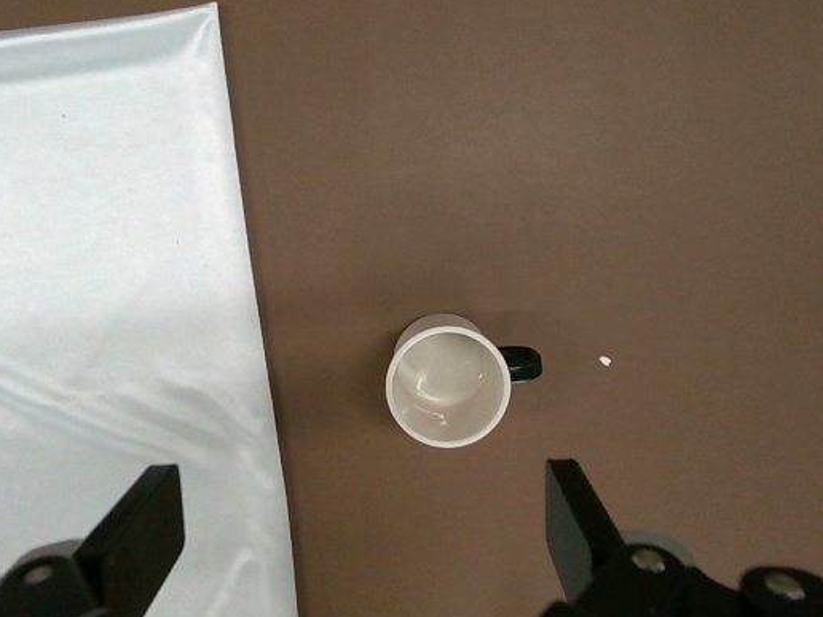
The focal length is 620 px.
Operator: What is the forward (approach-axis) distance from the jaw tips to the mug seen at <448, 381>?
Robot: 38.0 cm
Operator: how far is the mug seen at <448, 381> off the gripper centerline, left or right?
Robot: 5.3 cm to the right
